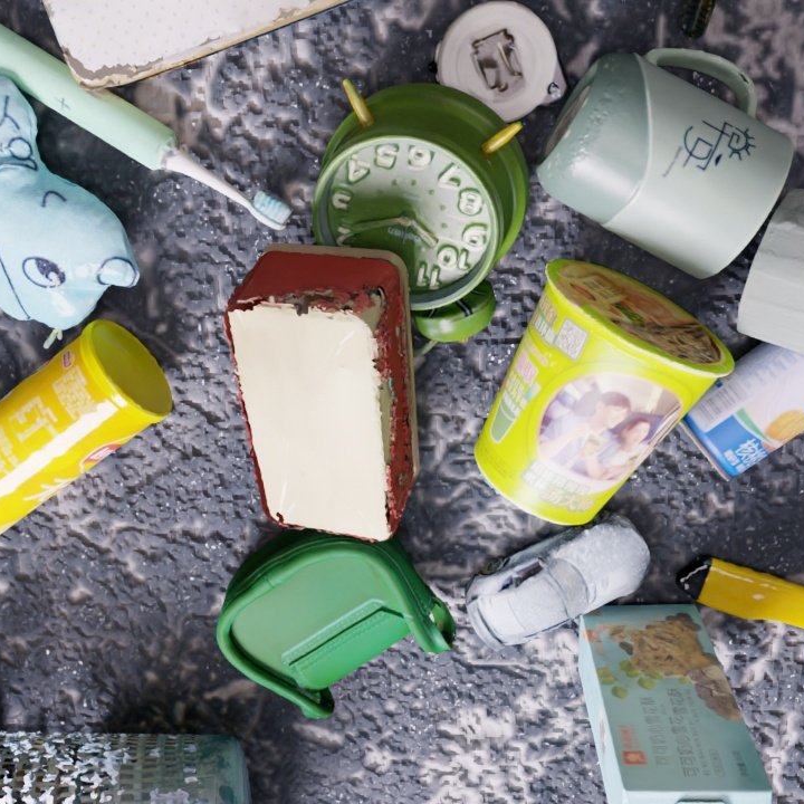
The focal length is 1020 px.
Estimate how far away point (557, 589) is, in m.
0.63
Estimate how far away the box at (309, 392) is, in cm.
57.0
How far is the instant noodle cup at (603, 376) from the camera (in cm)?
57.7
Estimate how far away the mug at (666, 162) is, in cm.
53.9
